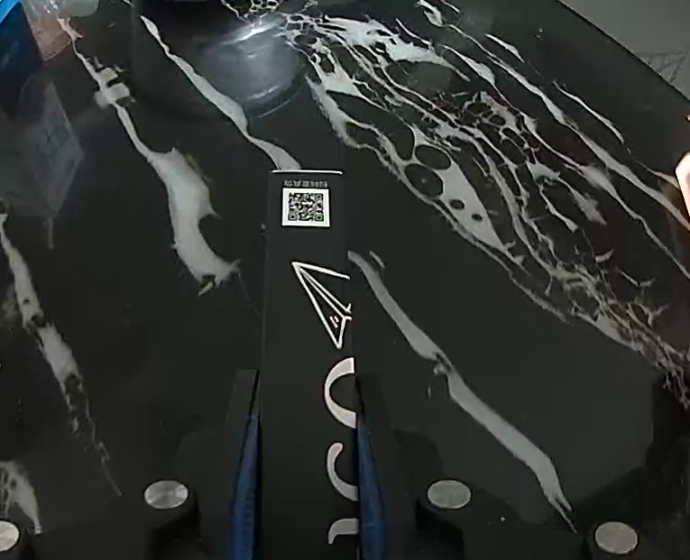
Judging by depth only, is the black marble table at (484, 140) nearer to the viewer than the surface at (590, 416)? no
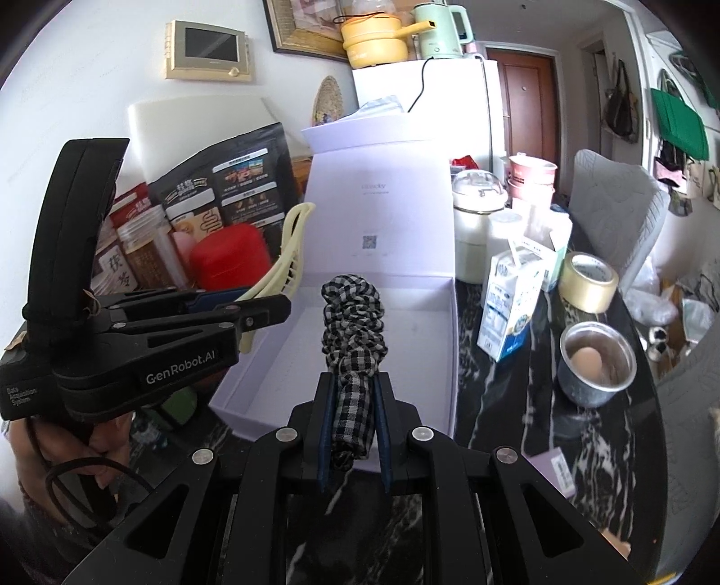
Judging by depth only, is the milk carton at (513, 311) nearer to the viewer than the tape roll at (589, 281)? yes
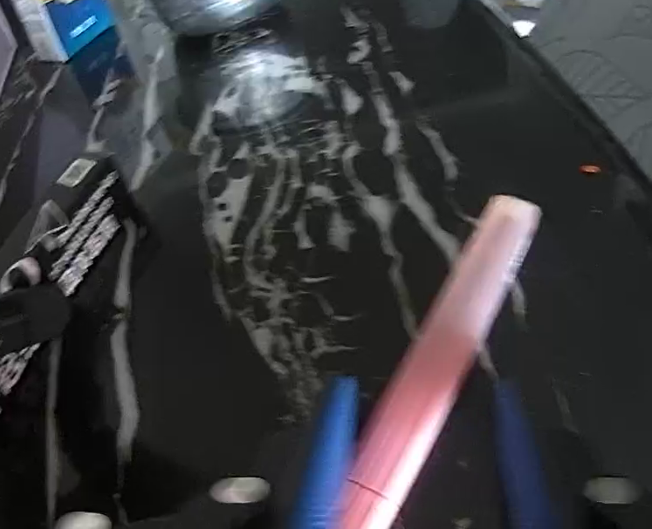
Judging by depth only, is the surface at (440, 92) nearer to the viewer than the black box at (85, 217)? no
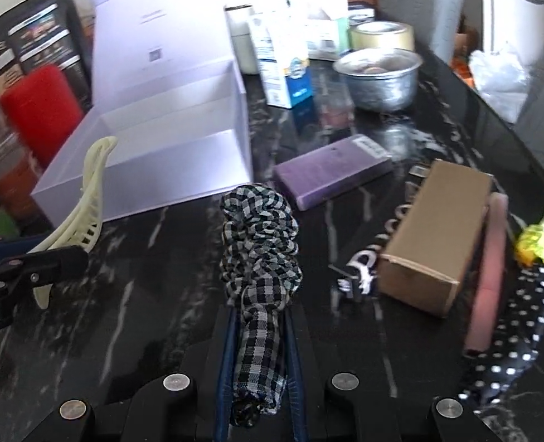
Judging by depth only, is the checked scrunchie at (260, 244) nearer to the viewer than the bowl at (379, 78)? yes
